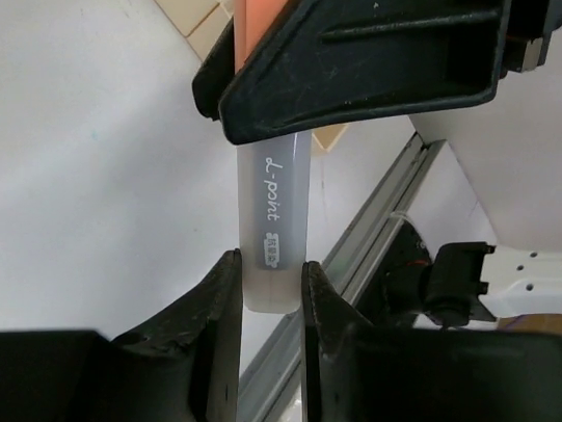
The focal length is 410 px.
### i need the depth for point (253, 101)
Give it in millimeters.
The camera is 105 mm from point (253, 101).

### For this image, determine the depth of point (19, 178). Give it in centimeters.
Depth: 30.4 cm.

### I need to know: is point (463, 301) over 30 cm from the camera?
yep

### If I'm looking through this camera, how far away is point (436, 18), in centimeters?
About 10.9 cm.

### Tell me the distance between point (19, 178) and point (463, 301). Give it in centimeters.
~42.3 cm

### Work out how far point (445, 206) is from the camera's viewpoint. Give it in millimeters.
The camera is 655 mm from point (445, 206).

